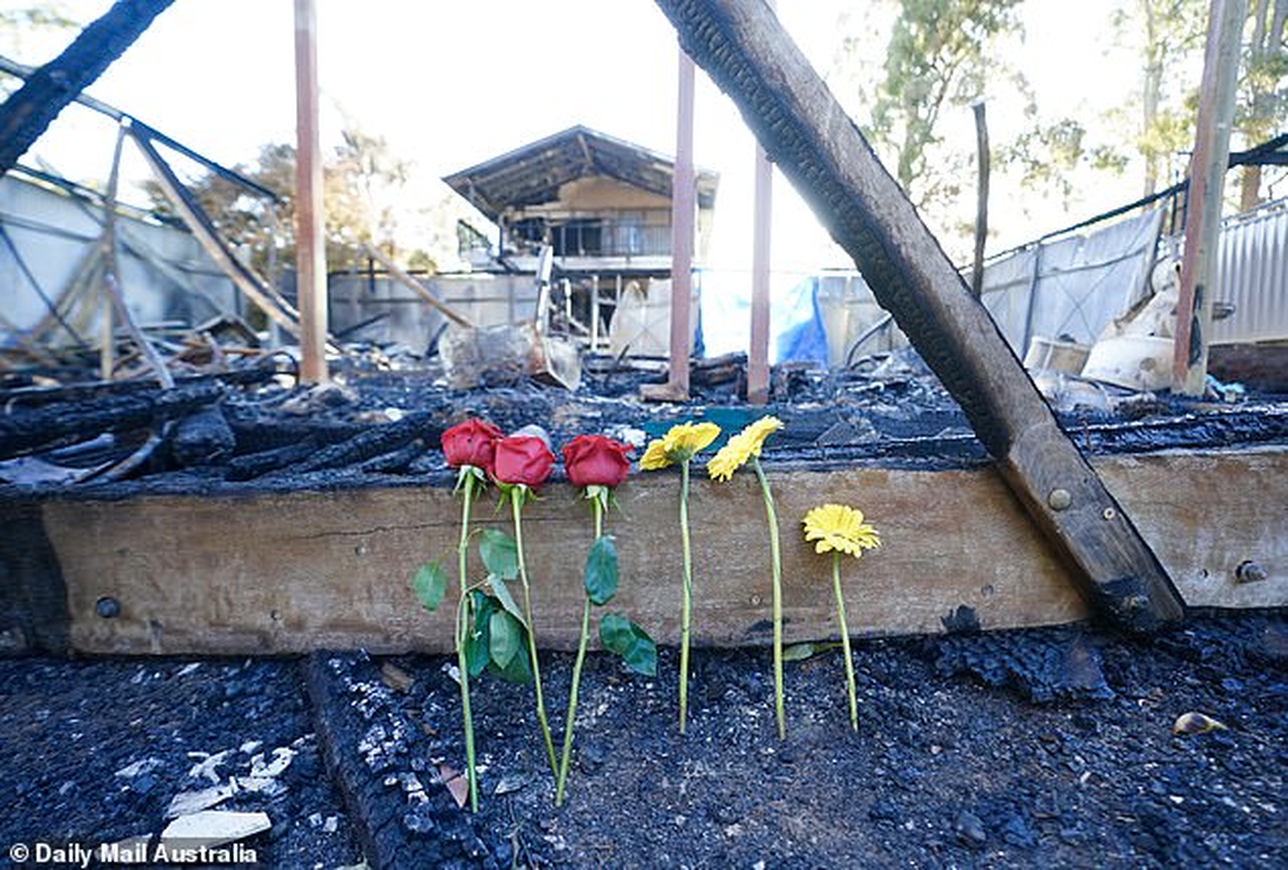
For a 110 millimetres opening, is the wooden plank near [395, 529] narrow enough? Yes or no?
no
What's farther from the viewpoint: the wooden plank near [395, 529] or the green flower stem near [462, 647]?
The wooden plank, I'd say.
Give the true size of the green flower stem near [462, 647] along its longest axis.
321 millimetres, roughly.
